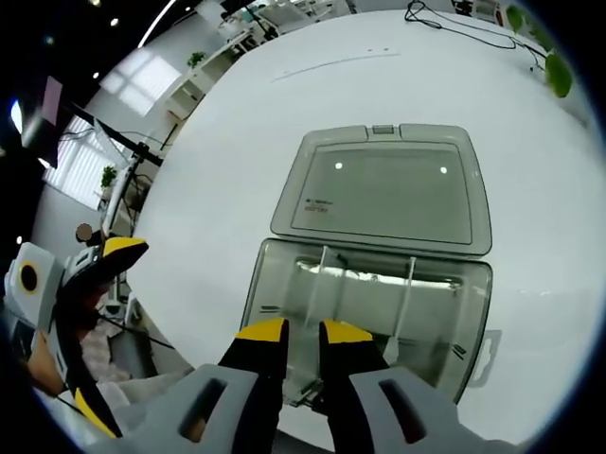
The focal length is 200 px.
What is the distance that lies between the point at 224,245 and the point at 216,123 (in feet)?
1.147

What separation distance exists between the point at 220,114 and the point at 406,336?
56.1 cm

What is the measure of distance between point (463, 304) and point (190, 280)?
314 millimetres

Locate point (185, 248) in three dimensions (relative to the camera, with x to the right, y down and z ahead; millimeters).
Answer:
(-190, 26, 282)

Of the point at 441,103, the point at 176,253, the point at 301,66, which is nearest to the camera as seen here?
the point at 441,103

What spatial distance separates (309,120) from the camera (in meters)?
0.243

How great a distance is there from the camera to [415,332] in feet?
0.382

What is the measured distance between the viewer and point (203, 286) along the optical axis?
9.19 inches

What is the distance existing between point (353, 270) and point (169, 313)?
0.300 m

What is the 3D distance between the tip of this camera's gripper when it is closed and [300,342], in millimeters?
43

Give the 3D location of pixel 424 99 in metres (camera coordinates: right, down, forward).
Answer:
(0.148, -0.162, 0.172)

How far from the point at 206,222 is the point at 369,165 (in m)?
0.233

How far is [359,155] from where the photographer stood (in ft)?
0.528

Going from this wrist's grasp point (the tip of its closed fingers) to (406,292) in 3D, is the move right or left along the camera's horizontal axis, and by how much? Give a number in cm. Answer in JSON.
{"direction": "right", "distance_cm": 7.1}

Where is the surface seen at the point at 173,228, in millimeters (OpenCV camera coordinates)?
(-247, -7, 325)

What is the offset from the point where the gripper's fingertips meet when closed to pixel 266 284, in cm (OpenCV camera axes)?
(-3.3, -2.1, 2.5)

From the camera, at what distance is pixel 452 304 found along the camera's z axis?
0.110m

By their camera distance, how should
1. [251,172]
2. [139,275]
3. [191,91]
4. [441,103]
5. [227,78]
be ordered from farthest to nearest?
[191,91]
[227,78]
[139,275]
[251,172]
[441,103]

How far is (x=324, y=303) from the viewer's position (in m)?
0.157

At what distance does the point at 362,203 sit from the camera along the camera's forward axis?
14.4 centimetres

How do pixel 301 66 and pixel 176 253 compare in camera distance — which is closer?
pixel 176 253

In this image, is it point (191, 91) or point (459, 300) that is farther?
point (191, 91)

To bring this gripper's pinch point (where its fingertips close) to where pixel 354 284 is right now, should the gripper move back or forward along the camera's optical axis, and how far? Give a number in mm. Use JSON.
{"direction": "forward", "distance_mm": 26}

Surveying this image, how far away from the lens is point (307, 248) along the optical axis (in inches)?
6.28

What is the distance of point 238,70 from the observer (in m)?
0.575

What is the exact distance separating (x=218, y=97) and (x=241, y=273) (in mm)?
611

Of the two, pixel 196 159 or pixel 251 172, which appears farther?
pixel 196 159
